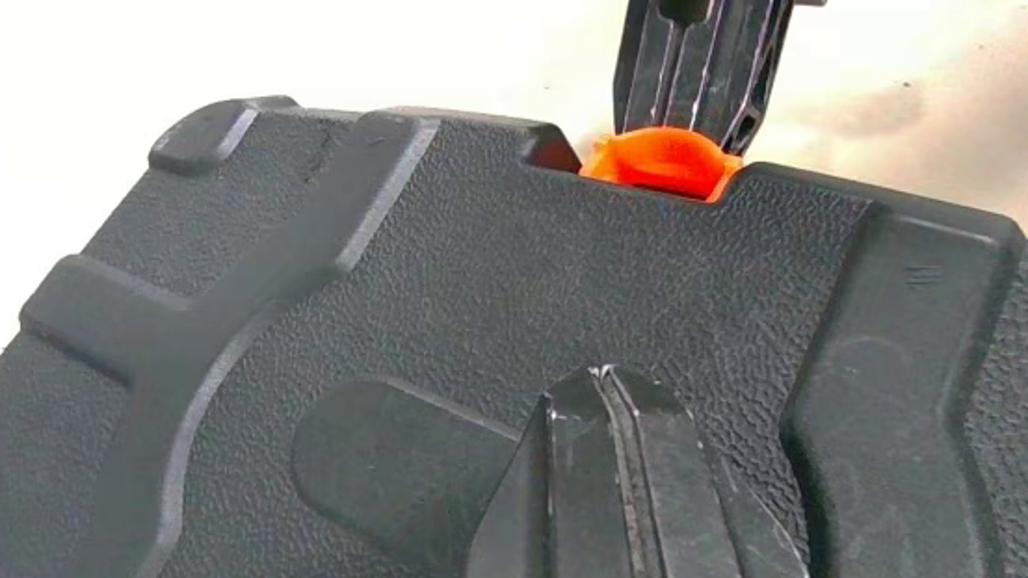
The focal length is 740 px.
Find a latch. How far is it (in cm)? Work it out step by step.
Position in the image: (655, 160)
Opposite edges: (593, 144), (737, 173)
Size in pixels = √((737 - 593)² + (173 - 144)²) = 147 px
Physical size ≈ 3.0 cm
Distance = focal length · physical size / size in pixels = 740 · 3.0 / 147 = 15.1 cm
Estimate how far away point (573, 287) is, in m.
0.14
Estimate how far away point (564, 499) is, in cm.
6.7
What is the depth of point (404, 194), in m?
0.16
